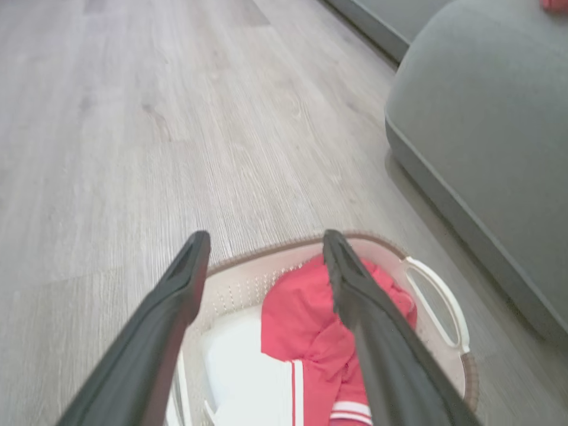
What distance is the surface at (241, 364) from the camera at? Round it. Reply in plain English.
The surface at (241, 364) lies at roughly 0.38 metres from the camera.
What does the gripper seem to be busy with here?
It seems to be handling clothes in a laundry basket.
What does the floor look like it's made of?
pale wood or wood-look planks
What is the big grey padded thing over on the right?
a sofa
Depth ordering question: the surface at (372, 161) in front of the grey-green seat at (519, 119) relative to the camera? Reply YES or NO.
NO
